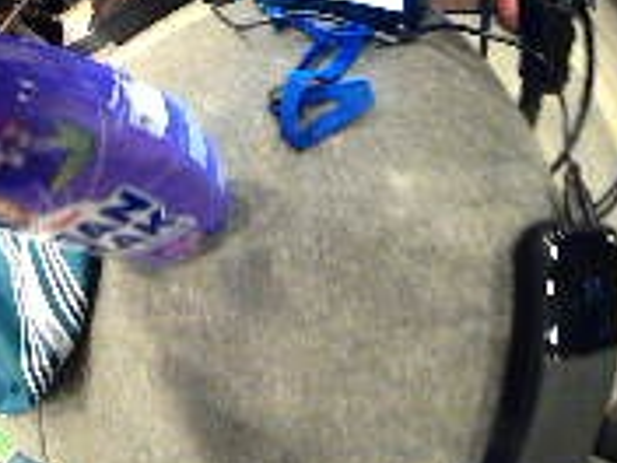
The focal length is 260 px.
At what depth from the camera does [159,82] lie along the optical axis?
185mm

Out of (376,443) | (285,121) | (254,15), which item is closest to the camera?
(376,443)

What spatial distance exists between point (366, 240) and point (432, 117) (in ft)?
0.251

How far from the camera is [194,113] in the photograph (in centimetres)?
16.8

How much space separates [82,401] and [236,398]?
15.0 cm

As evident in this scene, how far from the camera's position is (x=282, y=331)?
0.396ft

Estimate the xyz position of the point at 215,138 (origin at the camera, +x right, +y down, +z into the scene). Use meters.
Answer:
(-0.057, -0.062, 0.159)

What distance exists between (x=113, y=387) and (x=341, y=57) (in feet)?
0.876

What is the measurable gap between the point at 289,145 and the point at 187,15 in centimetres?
140.3

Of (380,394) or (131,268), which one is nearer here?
(380,394)

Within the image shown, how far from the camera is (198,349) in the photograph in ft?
0.415

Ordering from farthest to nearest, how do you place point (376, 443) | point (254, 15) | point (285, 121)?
point (254, 15)
point (285, 121)
point (376, 443)

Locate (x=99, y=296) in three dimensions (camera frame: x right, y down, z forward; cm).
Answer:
(-15.4, 5.0, 15.3)

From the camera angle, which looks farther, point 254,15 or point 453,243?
point 254,15

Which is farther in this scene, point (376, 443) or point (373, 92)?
point (373, 92)

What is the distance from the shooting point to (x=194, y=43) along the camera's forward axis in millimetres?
193

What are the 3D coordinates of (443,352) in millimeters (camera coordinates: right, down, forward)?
(59, 48, 104)

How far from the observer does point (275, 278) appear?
12.9 cm

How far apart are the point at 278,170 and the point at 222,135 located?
4.9 centimetres

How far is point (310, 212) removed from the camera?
13.5 cm

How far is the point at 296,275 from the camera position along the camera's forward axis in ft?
0.418

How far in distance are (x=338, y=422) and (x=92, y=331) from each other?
0.183m

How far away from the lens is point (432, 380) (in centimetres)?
10.1
